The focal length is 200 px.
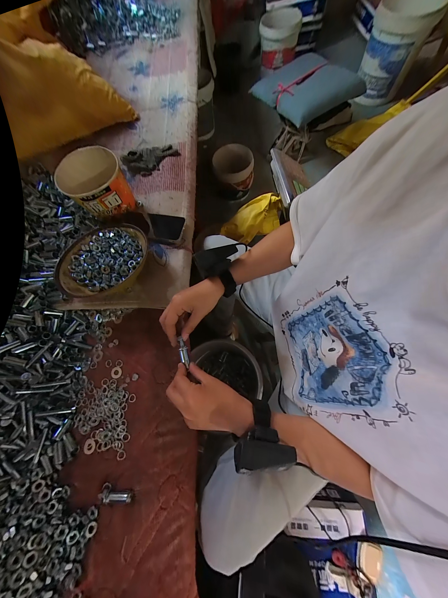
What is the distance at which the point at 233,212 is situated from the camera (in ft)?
3.382

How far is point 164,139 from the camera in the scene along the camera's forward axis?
2.077 ft

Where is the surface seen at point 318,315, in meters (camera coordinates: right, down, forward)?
(0.145, 0.025, 0.303)

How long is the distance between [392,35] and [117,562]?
2.117 meters

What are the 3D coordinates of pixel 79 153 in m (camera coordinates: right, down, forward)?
(-0.333, -0.335, 0.456)

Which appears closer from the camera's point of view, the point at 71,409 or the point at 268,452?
the point at 268,452

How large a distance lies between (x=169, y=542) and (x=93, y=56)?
157.5cm

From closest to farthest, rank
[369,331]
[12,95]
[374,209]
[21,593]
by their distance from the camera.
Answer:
[374,209]
[369,331]
[21,593]
[12,95]

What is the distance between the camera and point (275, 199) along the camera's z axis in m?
0.703

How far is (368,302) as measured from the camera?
0.685 ft

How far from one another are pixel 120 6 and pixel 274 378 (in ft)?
5.856

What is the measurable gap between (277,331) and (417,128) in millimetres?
340

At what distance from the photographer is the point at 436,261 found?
153mm

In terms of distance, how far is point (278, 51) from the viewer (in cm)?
123.2

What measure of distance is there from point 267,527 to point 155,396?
0.279 meters

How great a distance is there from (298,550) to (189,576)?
11.37 inches

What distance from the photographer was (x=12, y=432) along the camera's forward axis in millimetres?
346

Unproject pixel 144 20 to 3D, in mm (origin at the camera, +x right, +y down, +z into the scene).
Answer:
(-350, -1229, 876)

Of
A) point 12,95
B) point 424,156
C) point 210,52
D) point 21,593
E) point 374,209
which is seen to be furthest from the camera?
point 210,52

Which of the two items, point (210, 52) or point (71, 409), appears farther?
point (210, 52)

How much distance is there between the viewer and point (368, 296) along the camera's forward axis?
20.6cm

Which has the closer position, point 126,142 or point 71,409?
point 71,409

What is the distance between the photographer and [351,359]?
243 millimetres
